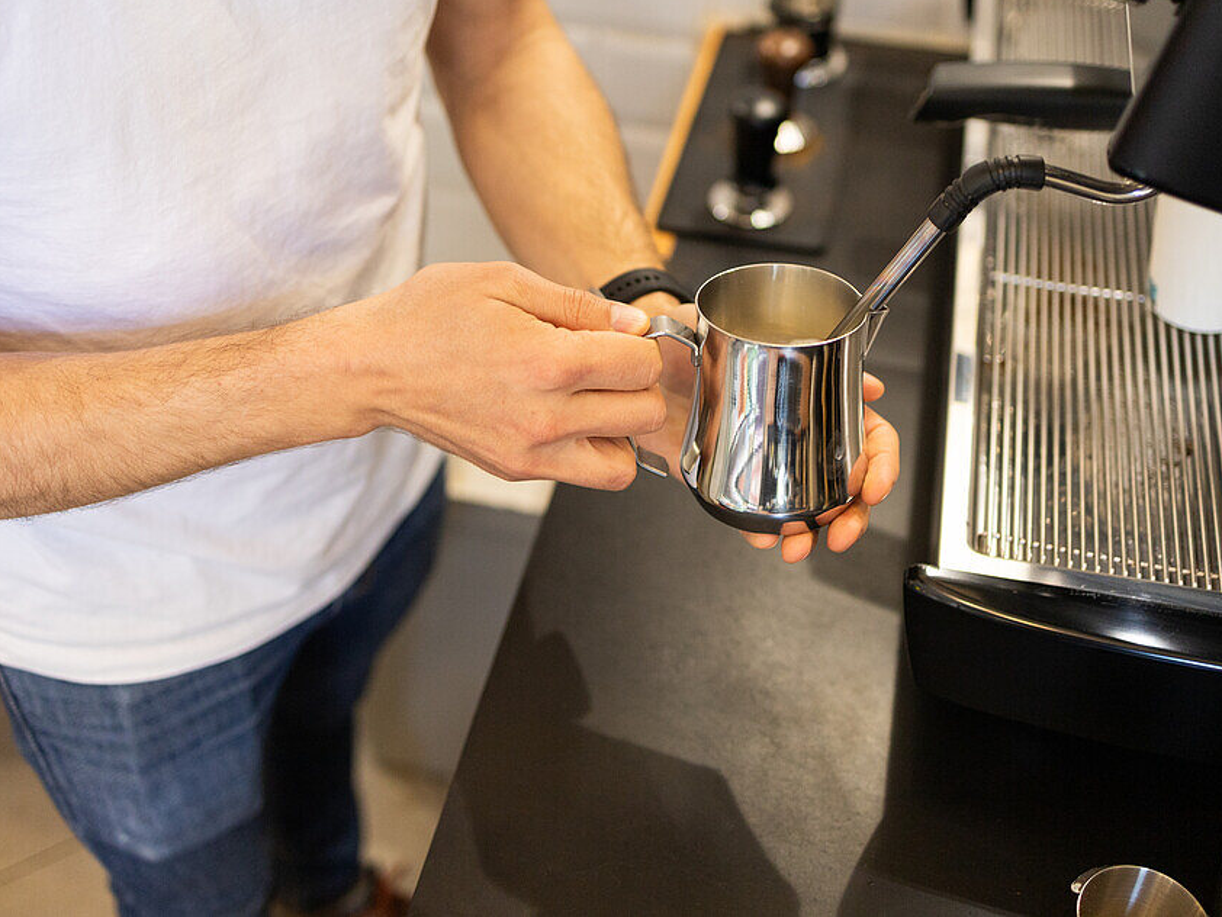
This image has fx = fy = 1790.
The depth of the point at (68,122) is 78 cm.
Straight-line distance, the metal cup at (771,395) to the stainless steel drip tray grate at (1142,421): 26 cm.
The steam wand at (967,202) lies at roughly 71 cm from the camera.
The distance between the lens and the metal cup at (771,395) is 75 cm.
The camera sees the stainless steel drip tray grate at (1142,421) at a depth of 91 cm.
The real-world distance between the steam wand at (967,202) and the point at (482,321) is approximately 21 cm.
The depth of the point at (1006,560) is 83 cm.
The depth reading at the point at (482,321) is 76 cm.
